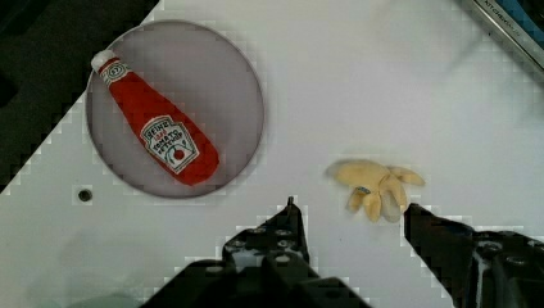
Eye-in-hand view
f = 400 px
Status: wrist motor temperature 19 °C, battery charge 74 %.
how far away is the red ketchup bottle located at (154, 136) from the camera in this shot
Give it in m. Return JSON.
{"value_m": 0.50}
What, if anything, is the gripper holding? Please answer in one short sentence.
The gripper is not holding anything.
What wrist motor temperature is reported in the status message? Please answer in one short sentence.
The reported wrist motor temperature is 19 °C.
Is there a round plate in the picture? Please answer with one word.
Yes
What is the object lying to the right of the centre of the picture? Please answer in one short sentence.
It is a yellow object resembling a small bunch of bananas.
